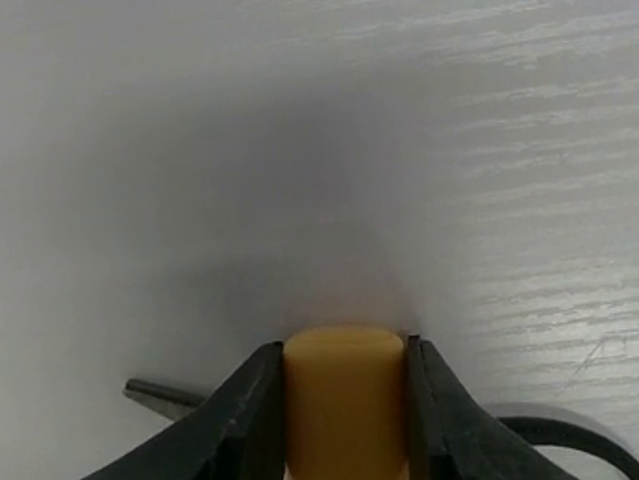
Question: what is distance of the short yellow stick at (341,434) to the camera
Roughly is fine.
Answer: 13 centimeters.

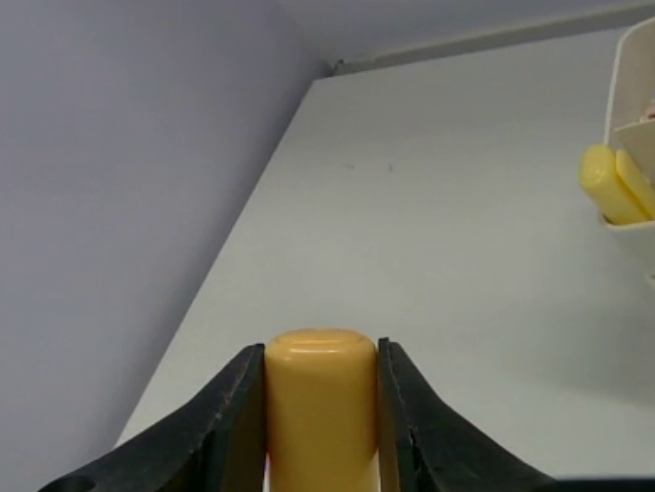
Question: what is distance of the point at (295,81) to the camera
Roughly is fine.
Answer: 79 centimeters.

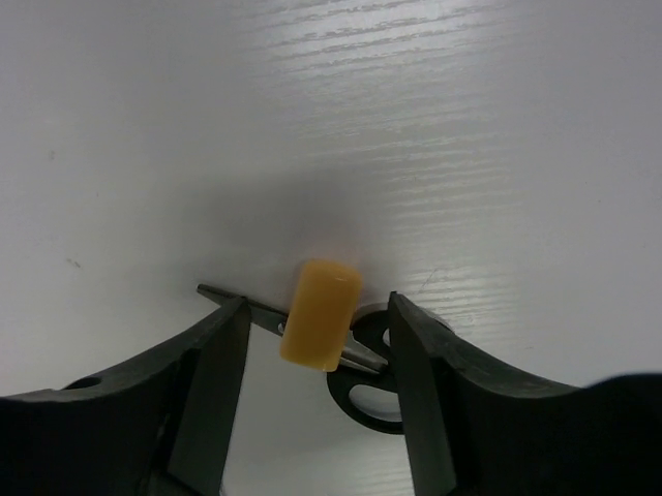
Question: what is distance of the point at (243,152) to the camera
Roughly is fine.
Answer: 16 centimeters.

